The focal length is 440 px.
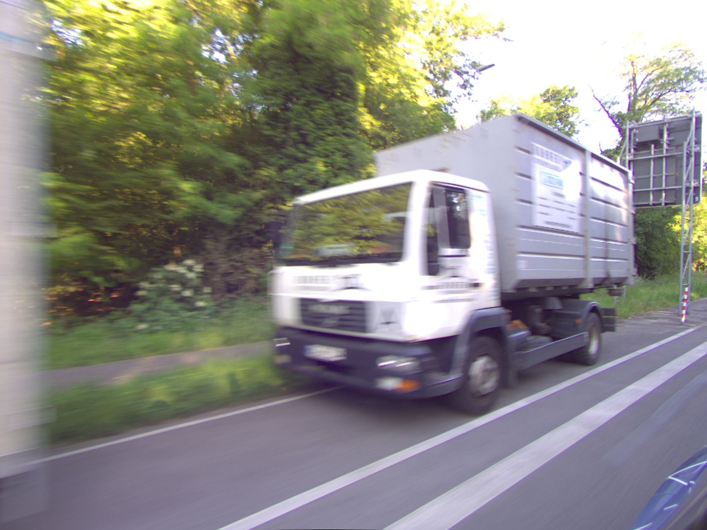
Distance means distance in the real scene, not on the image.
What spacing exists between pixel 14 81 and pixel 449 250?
349cm

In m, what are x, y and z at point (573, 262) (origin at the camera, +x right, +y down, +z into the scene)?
(3.07, -0.04, 6.32)

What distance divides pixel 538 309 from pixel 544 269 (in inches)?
32.7

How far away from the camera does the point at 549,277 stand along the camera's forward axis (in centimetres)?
578

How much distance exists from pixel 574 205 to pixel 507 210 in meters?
1.64

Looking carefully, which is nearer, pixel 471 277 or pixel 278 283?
pixel 471 277

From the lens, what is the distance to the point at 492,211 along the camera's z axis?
5443mm

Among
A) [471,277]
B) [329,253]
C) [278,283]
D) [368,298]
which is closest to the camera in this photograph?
[368,298]

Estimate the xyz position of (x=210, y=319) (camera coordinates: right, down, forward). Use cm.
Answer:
(-322, 118, 973)

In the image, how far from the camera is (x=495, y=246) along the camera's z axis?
540 centimetres

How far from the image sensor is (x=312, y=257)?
4869 mm

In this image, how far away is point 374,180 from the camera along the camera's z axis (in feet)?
15.0

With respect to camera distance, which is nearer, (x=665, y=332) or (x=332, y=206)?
(x=332, y=206)

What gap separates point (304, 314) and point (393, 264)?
1.37m

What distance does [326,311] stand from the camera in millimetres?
4572

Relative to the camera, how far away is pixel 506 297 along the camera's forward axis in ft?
19.8

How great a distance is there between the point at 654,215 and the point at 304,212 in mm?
31899

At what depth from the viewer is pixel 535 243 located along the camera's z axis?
550cm

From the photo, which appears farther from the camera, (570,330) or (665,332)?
(665,332)

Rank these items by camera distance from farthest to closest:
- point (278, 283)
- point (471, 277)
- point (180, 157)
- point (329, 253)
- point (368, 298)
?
point (180, 157) > point (278, 283) > point (329, 253) > point (471, 277) > point (368, 298)

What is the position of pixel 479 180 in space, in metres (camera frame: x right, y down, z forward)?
(1.37, -0.89, 4.86)

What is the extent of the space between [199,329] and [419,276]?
6.61 meters

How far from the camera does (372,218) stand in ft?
19.4
